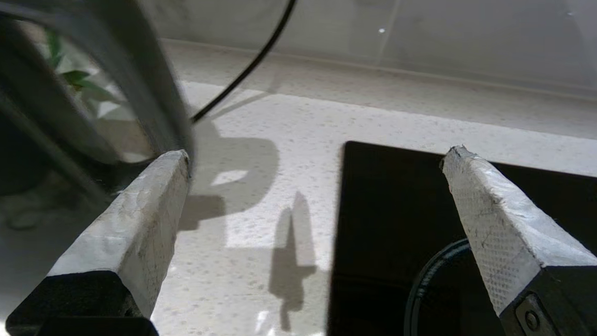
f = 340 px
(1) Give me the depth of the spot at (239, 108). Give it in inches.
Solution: 15.2 inches
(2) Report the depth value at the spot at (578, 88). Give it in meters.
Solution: 0.353 meters
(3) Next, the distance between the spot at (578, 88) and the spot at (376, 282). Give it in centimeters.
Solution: 28.9 centimeters
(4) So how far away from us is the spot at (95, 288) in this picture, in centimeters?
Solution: 7.0 centimeters
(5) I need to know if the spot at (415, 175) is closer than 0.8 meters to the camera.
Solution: Yep
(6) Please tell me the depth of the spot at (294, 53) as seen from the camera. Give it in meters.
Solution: 0.336 meters
